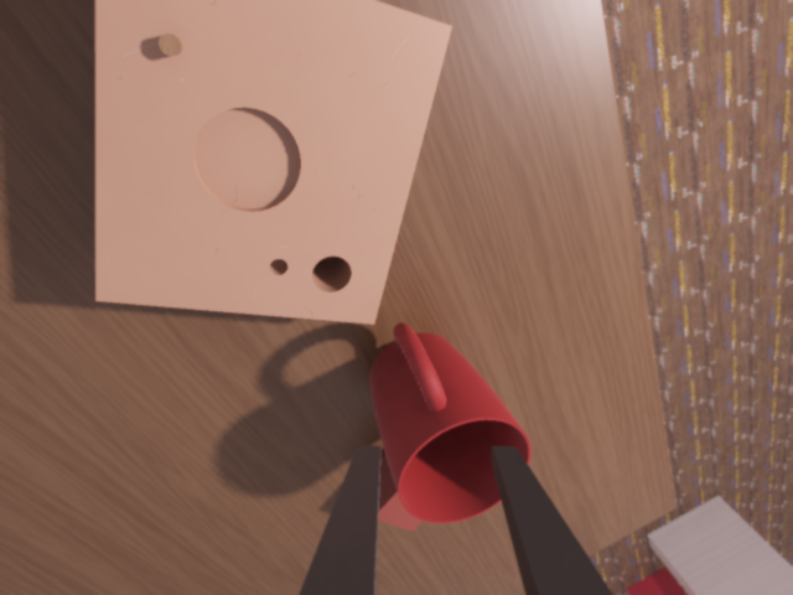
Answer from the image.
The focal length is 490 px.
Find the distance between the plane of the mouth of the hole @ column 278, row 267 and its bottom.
~0.7cm

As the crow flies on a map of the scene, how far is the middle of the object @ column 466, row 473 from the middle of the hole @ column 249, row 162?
~17.0cm

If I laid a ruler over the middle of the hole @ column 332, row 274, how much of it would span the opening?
~1.8cm

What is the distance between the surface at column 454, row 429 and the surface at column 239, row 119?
~21.6cm

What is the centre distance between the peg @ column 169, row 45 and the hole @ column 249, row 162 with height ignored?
~4.6cm

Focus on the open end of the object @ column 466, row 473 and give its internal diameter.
~6.8cm

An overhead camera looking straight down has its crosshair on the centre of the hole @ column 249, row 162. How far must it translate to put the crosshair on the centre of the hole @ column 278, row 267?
~4.6cm

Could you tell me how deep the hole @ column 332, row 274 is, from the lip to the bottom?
~3.4cm

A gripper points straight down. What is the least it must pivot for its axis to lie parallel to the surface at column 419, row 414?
~1 deg

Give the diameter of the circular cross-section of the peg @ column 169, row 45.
~0.7cm

